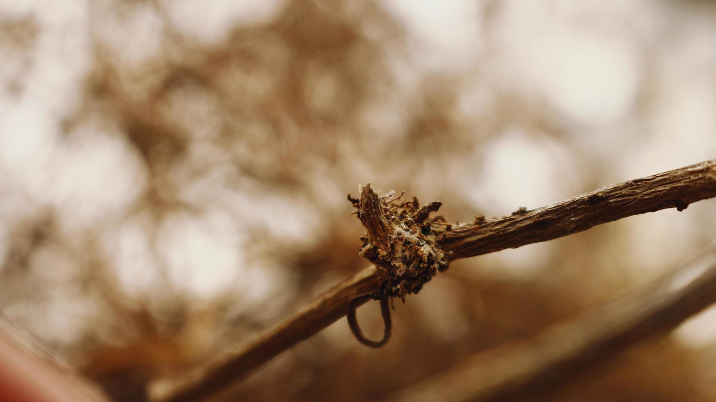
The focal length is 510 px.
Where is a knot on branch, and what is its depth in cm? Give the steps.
Position in the image: (399, 243)
Endpoints: (369, 184), (419, 290)
Size in pixels = sqrt((419 - 369)^2 + (290 - 184)^2) = 117 px
True size: about 1.7 cm
Depth = focal length * true size / size in pixels = 510 * 1.7 / 117 = 7.4 cm
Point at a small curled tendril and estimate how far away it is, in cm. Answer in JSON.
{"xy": [357, 327], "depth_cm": 8.4}
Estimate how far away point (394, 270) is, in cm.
7.4
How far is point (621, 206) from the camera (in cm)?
7.2
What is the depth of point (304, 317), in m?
0.086
